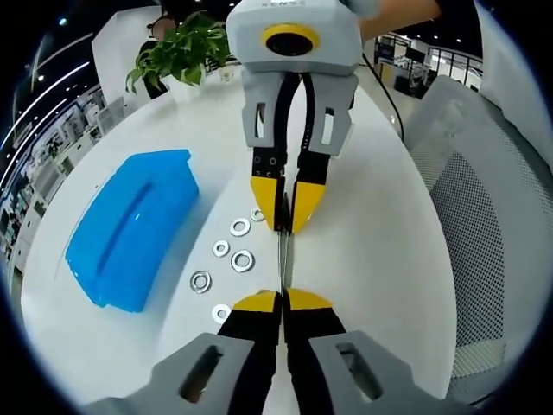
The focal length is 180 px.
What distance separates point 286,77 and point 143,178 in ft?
0.731

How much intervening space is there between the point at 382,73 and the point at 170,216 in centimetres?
594.4

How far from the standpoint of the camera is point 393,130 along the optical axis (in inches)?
10.71

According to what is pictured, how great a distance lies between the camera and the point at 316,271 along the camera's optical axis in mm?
131

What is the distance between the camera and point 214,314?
0.367 feet

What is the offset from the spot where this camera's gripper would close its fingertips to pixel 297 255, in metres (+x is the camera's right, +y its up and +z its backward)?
(0.010, 0.021, -0.025)

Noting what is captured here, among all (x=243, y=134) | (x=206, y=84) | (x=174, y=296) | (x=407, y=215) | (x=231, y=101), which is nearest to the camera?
(x=174, y=296)

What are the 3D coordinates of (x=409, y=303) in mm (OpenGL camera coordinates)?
(101, -75, -103)

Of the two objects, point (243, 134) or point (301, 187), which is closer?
point (301, 187)

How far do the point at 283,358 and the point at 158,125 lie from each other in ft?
1.847

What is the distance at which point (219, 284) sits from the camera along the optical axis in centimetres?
12.8

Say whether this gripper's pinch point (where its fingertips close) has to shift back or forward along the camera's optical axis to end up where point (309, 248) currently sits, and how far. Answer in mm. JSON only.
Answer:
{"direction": "forward", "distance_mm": 28}

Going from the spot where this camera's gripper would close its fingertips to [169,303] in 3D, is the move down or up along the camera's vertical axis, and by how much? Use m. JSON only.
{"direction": "down", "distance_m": 0.020}

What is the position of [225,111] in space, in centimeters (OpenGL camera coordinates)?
(-12.6, 22.4, -36.6)

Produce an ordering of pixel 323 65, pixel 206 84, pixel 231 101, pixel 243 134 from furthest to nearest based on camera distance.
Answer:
pixel 206 84
pixel 231 101
pixel 243 134
pixel 323 65

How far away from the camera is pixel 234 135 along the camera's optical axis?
0.909 feet

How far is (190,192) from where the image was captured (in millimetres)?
178

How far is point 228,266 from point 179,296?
51 mm

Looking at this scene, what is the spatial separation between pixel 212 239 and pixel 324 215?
0.339 feet

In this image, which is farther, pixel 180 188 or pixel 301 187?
pixel 180 188

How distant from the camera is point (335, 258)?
5.35 inches

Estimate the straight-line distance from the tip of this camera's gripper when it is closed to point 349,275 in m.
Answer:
0.051

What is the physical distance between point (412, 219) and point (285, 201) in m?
0.133

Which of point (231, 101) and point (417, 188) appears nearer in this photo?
point (417, 188)

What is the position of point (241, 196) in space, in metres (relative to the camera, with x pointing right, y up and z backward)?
(-0.040, 0.012, -0.186)

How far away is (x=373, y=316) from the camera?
4.04 inches

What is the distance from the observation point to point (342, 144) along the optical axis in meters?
0.114
